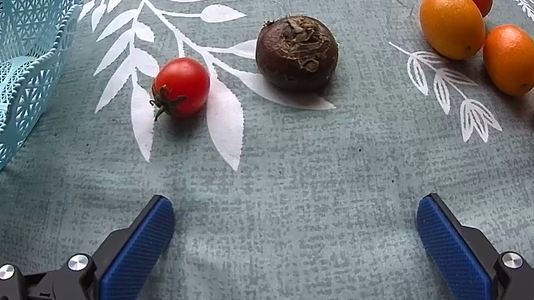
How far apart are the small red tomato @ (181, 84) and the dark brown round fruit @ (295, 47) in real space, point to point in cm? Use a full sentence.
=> As the crow flies, the small red tomato @ (181, 84) to the dark brown round fruit @ (295, 47) is 5.3 centimeters.
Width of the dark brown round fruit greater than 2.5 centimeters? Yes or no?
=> yes
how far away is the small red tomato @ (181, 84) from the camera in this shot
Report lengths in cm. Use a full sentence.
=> The photo places the small red tomato @ (181, 84) at a depth of 12.1 centimeters.
